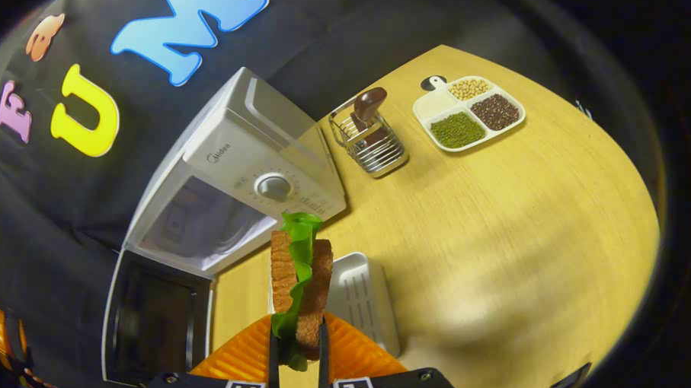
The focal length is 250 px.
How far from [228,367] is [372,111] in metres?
0.256

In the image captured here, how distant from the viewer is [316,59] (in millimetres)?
495

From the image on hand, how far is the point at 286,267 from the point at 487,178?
0.920ft

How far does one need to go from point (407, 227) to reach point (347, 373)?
260mm

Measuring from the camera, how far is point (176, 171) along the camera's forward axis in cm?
25.2

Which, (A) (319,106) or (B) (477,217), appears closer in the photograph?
(B) (477,217)

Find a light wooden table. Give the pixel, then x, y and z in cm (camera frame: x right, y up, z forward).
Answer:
(493, 185), at (19.3, 1.7, 27.3)

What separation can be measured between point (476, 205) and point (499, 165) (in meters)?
0.074

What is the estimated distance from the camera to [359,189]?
40.3 centimetres

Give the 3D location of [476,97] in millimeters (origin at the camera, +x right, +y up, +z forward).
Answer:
(225, 181, 332)

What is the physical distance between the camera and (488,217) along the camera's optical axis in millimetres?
257

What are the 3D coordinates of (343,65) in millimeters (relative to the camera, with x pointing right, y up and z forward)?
(11, 356, 518)

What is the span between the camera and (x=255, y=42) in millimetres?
431

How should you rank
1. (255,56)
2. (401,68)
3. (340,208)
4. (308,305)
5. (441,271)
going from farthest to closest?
1. (401,68)
2. (255,56)
3. (340,208)
4. (441,271)
5. (308,305)

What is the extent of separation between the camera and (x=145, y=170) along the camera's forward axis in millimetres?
552

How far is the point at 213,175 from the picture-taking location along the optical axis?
0.252 m

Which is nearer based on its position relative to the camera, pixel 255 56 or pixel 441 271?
pixel 441 271

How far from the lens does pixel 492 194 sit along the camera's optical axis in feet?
0.881
